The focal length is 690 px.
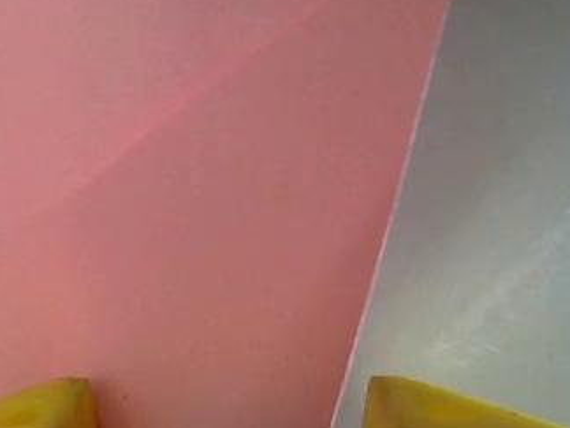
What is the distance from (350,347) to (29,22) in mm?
68

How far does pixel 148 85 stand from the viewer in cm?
10.0

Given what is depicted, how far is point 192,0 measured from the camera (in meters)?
0.099

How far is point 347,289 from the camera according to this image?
0.349 ft

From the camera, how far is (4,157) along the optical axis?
0.099 meters

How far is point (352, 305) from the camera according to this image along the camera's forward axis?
0.107 meters

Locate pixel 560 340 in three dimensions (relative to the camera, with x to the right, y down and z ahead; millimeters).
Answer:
(42, 19, 112)

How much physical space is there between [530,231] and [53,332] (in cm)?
7.4

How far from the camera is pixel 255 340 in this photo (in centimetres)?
10.5

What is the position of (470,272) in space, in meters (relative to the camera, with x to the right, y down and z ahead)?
(0.028, 0.009, 0.109)

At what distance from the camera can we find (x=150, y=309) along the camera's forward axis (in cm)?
10.3

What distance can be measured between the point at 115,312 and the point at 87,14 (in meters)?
0.044

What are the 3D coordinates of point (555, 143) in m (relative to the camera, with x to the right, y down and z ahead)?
(0.041, -0.011, 0.109)

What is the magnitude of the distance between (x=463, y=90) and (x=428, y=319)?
3.5 cm

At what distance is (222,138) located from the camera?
4.01 inches

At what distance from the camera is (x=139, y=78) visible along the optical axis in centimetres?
10.0

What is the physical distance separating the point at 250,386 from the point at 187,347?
0.011 meters

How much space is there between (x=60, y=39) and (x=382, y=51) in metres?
0.048
